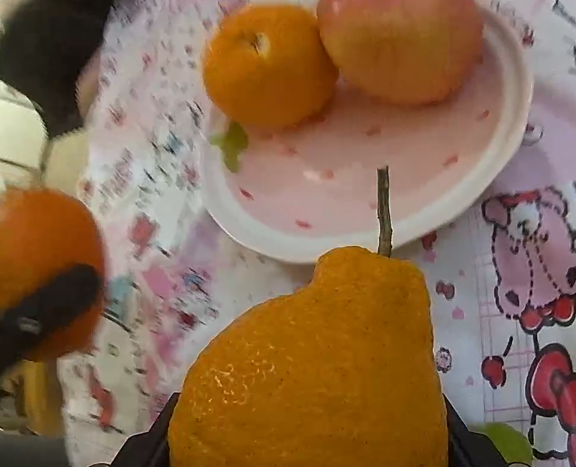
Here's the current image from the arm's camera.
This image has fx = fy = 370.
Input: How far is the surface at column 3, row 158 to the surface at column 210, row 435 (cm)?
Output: 270.4 centimetres.
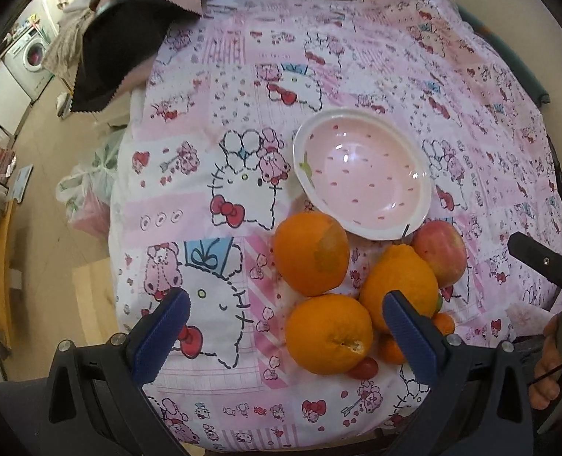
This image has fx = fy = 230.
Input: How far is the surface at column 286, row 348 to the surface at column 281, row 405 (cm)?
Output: 6.9 centimetres.
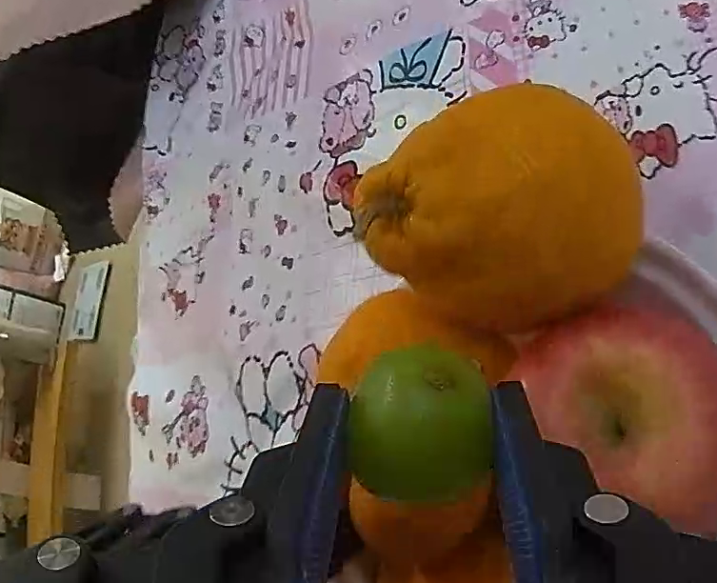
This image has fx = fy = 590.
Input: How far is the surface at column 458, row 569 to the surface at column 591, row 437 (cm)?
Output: 5.8 centimetres.
